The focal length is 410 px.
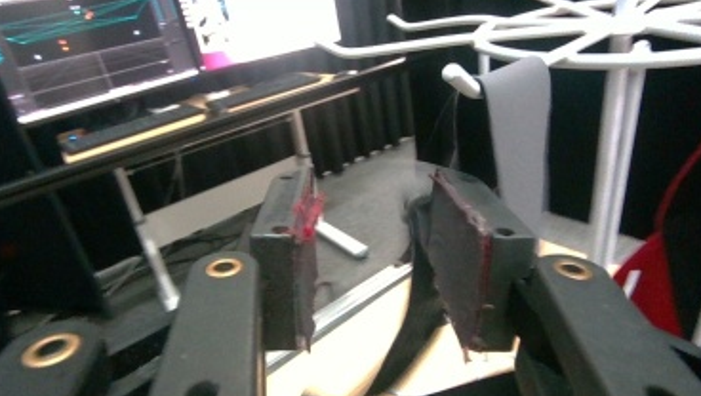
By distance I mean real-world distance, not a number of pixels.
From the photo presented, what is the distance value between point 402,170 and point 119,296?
1.650 metres

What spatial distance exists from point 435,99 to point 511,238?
5.201ft

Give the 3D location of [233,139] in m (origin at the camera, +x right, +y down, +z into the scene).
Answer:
(-0.603, -0.299, 2.099)

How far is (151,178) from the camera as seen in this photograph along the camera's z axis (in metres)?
1.832

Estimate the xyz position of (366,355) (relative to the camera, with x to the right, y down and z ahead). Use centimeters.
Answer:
(2.0, 20.4, 54.1)

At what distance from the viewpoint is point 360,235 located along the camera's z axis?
6.405ft

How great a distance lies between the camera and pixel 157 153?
3.213 ft

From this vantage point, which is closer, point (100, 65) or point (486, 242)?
point (486, 242)

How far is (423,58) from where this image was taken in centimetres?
147.6

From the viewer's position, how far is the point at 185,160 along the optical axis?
1.960m

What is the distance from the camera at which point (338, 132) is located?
2563mm

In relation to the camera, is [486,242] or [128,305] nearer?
[486,242]

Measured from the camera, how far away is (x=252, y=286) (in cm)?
6.5

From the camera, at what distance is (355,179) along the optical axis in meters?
2.529

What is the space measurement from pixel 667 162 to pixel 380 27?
1803 mm

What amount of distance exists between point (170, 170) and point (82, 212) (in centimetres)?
41.9

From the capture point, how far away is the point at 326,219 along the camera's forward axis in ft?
6.975

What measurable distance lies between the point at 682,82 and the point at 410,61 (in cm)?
75.9

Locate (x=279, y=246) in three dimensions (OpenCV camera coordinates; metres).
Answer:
(-0.013, 0.009, 0.075)

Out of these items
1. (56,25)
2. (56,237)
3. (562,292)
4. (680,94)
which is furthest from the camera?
(56,237)

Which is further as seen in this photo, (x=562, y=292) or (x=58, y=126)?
(x=58, y=126)

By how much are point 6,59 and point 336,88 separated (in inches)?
37.99

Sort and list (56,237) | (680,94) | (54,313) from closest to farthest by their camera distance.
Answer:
1. (680,94)
2. (56,237)
3. (54,313)
